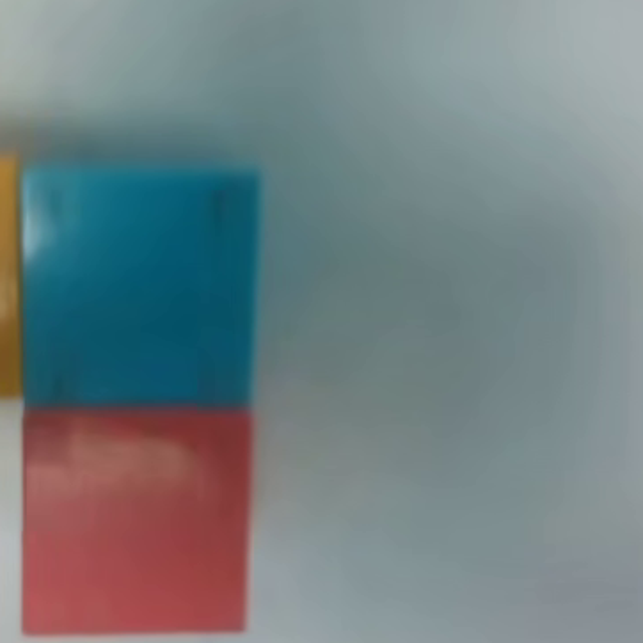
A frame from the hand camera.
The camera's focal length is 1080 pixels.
Distance from the claw tips to the red block seen at (135, 492) is estimated at 0.07 m.
Counting only the direction the gripper points, the blue block seen at (139, 253) is ahead of the jaw tips by 0.07 m.
The left/right displacement of the blue block seen at (139, 253) relative to the tool tip is 0.01 m left.
